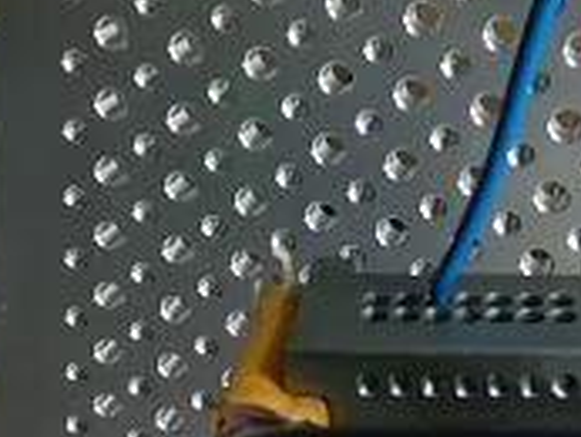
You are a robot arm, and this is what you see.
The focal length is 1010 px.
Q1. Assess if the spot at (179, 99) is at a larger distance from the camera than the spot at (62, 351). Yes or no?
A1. no

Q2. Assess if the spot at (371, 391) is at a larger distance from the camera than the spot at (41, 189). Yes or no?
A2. no

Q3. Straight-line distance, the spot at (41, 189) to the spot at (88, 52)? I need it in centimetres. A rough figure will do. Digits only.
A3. 5

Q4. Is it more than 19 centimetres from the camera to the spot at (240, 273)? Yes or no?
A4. yes

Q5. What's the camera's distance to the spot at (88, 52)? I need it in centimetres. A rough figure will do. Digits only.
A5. 28

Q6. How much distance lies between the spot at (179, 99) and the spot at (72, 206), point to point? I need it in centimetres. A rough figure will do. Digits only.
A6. 5

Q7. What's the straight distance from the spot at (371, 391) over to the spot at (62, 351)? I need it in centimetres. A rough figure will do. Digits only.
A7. 23

